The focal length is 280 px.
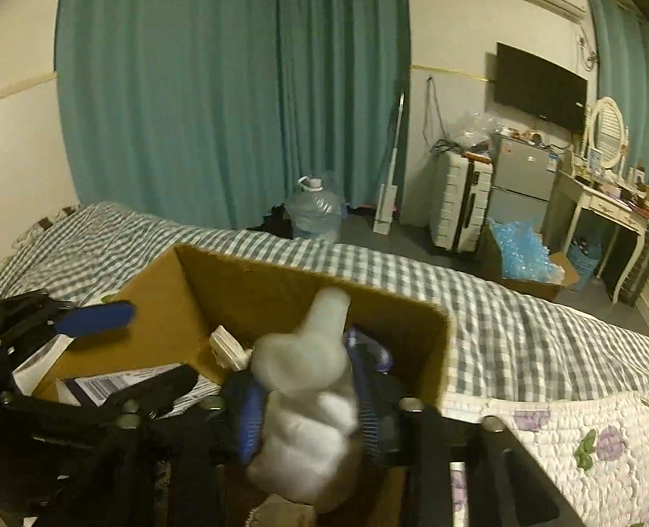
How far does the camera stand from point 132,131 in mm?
815

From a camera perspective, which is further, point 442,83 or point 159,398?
point 442,83

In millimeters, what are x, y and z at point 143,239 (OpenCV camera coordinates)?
(-344, -51, 457)

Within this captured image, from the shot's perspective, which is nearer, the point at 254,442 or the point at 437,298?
the point at 254,442

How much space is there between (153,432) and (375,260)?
1.076ft

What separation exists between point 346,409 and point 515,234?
136.5cm

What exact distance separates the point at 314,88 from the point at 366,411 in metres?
2.10

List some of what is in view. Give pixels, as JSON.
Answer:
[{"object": "floral quilt", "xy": [563, 441]}, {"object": "water jug", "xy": [314, 208]}, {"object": "white sock", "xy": [306, 382]}]

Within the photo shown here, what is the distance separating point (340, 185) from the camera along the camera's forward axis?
2.09 m

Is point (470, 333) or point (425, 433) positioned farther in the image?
point (470, 333)

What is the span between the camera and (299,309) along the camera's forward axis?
199mm

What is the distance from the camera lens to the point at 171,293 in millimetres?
214

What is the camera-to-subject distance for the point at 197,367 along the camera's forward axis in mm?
236

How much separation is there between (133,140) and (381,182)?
5.197 ft

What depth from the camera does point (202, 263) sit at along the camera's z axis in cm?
21.0

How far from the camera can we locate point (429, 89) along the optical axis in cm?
148.7

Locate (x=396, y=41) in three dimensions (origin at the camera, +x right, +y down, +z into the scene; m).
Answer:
(0.506, -1.507, 1.425)

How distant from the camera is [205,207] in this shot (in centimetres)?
135.3
